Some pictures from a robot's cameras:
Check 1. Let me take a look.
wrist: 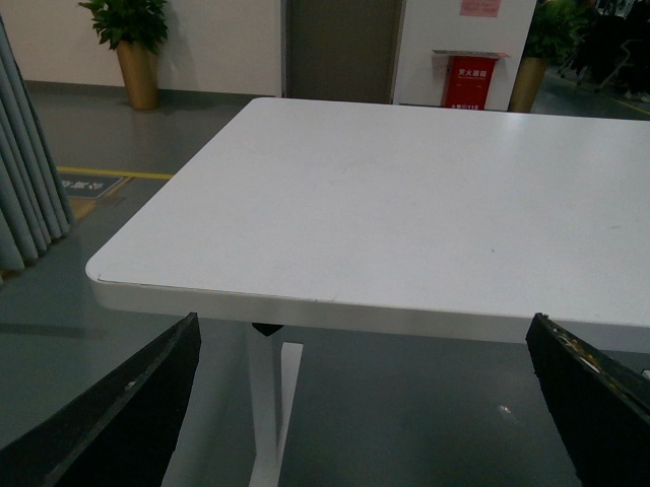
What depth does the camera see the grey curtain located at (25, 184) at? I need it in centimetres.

Roughly 166.0 cm.

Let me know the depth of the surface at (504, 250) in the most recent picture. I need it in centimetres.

Roughly 35.4 cm.

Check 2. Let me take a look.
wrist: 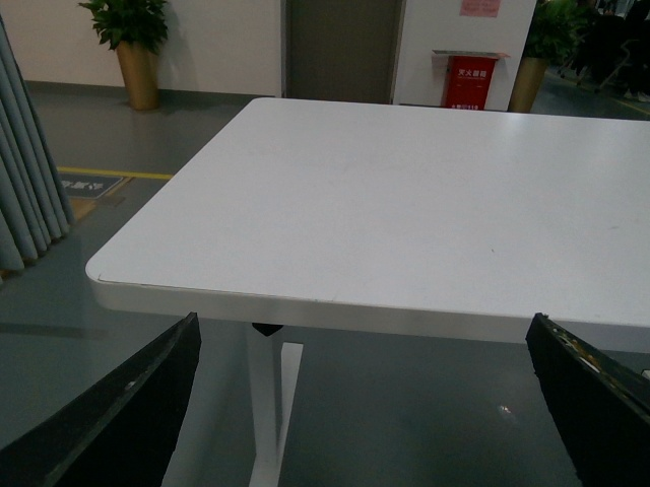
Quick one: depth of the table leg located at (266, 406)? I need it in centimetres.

Roughly 64.8 cm.

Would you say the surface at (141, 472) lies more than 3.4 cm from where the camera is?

Yep.

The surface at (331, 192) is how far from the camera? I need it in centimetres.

Roughly 44.4 cm.

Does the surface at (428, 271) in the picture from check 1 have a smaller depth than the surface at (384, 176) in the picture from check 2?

Yep.

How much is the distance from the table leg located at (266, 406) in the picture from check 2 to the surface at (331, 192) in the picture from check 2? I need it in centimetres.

Roughly 38.8 cm.

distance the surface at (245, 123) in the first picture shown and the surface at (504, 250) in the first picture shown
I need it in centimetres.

Roughly 48.1 cm.

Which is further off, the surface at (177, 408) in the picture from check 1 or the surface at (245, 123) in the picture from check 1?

The surface at (245, 123) in the picture from check 1.

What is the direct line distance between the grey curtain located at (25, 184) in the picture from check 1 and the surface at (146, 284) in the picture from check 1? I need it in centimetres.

Roughly 178.6 cm.

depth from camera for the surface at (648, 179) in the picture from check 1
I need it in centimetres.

Roughly 52.0 cm.

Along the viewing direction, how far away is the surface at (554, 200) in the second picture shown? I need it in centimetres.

Roughly 45.2 cm.

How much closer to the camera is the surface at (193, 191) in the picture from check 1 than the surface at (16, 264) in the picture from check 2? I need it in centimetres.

120.9 cm.

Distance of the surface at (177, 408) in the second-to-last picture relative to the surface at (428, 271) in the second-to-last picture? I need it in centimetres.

Roughly 25.9 cm.

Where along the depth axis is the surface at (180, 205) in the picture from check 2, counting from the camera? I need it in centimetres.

Roughly 40.3 cm.

